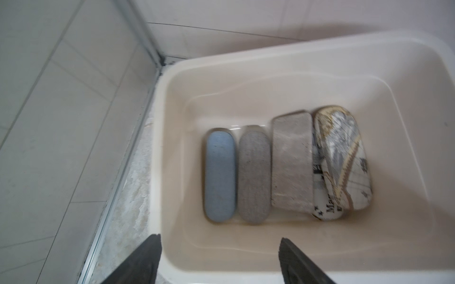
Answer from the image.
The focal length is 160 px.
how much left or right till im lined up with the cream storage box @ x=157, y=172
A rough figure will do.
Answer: left 7 centimeters
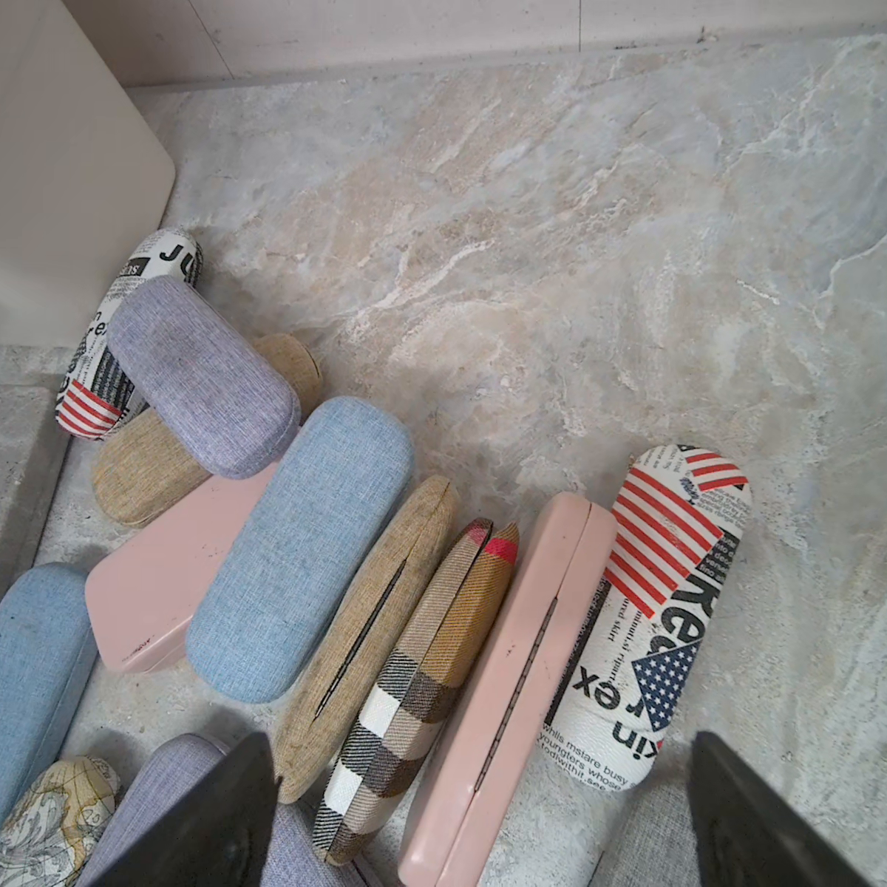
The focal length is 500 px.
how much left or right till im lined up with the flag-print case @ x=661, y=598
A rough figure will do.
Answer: right 9 centimeters
